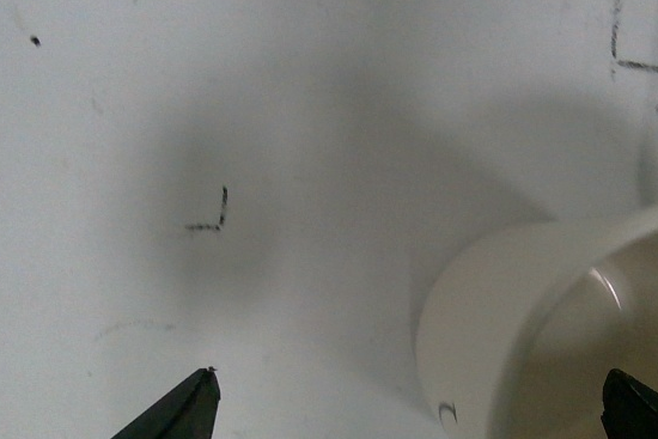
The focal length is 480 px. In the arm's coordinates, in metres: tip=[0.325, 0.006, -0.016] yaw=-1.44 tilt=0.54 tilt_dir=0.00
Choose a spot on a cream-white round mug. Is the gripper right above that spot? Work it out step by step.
Cream-white round mug: at (547, 305)
Where the gripper would land: (364, 326)
Gap right in the picture ≈ 0.028 m
Gap up in the picture ≈ 0.013 m
Picture right, in the arm's axes = (cos(yaw), sin(yaw)) = (cos(-1.44), sin(-1.44)) = (0.130, -0.991)
Picture up, in the arm's axes = (-sin(yaw), cos(yaw)) = (0.991, 0.130)
Move = gap right × picture right + gap up × picture up = 0.028 × (0.130, -0.991) + 0.013 × (0.991, 0.130) = (0.017, -0.026) m
Target = tip + move = (0.325, 0.006) + (0.017, -0.026) = (0.342, -0.020) m
Distance to move = √(0.017² + (-0.026)²) = 0.031 m
Lined up (within 0.02 m)? 0.031 ≥ 0.02, so no
